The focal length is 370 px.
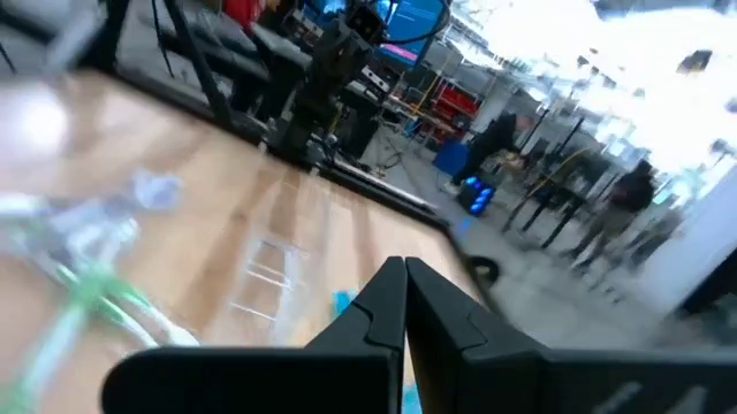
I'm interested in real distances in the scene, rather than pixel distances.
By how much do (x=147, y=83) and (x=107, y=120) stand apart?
7.72 inches

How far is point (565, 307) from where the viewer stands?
3.725m

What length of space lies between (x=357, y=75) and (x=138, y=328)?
422 millimetres

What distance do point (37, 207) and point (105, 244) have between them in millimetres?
64

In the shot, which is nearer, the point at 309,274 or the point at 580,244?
the point at 309,274

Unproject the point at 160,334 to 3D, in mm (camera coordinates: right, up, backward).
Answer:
(-148, -90, -265)

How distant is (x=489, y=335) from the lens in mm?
62

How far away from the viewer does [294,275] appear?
0.410 meters

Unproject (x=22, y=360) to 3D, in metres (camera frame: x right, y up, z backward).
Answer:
(-0.187, -0.083, -0.201)

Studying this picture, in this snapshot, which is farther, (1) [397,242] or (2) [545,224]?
(2) [545,224]

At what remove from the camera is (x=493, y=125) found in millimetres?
5075

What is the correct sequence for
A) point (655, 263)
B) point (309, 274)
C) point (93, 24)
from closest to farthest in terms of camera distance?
point (309, 274) < point (93, 24) < point (655, 263)

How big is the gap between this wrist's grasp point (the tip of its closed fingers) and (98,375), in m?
0.218

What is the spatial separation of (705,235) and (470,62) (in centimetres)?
378.2

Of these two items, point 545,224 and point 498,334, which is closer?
point 498,334

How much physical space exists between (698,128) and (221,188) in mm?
5968

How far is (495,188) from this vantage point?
5280mm

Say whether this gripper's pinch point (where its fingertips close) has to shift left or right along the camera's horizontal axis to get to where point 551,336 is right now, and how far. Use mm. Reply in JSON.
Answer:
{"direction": "right", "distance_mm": 1418}

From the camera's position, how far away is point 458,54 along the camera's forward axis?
5288 millimetres

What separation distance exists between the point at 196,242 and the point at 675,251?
6.213m

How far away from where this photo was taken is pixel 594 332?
11.479 feet

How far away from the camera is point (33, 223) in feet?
0.875

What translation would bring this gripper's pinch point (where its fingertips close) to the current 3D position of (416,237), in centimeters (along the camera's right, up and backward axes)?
(8.0, -3.8, -60.3)

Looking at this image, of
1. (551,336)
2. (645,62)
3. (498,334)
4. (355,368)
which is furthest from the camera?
(645,62)

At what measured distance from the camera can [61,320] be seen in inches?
8.97

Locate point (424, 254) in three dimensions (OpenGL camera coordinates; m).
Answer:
(0.097, -0.082, -0.656)

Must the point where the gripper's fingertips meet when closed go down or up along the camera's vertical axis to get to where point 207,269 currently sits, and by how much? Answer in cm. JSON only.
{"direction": "down", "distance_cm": 3.9}
